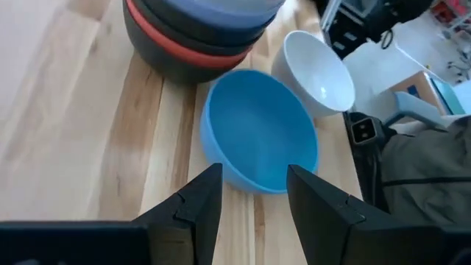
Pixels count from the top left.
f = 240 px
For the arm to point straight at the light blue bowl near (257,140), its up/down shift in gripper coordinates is 2.4 inches down.
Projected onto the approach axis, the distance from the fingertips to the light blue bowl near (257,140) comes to 8.0 inches.
